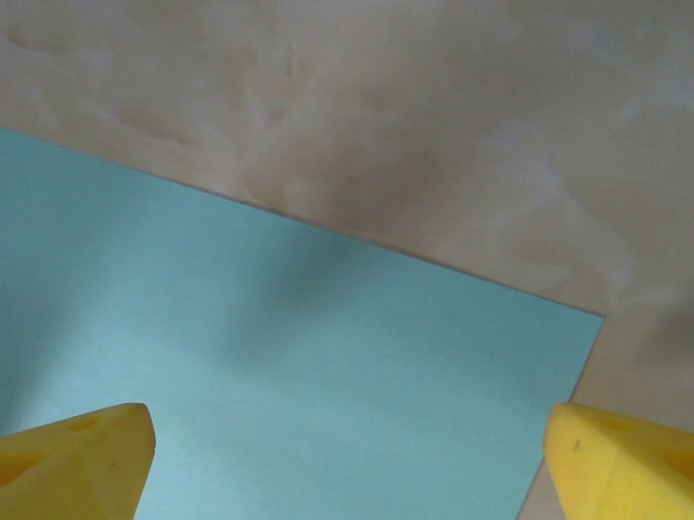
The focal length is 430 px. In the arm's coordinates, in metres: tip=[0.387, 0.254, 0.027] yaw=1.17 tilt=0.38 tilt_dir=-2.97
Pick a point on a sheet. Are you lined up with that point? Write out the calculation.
Sheet: at (305, 369)
Spot straight below the gripper: (362, 395)
Gap right in the image ≈ -0.015 m
Gap up in the image ≈ 0.005 m
Image right, in the arm's axes = (cos(yaw), sin(yaw)) = (cos(1.17), sin(1.17)) = (0.390, 0.921)
Image up, in the arm's axes = (-sin(yaw), cos(yaw)) = (-0.921, 0.390)
Move = gap right · image right + gap up · image up = -0.015 · (0.390, 0.921) + 0.005 · (-0.921, 0.390) = (-0.010, -0.012) m
Goal = tip + move = (0.387, 0.254) + (-0.010, -0.012) = (0.377, 0.242) m
Length of the move = √((-0.010)² + (-0.012)²) = 0.016 m
Lined up (within 0.02 m)? 0.016 < 0.02, so yes
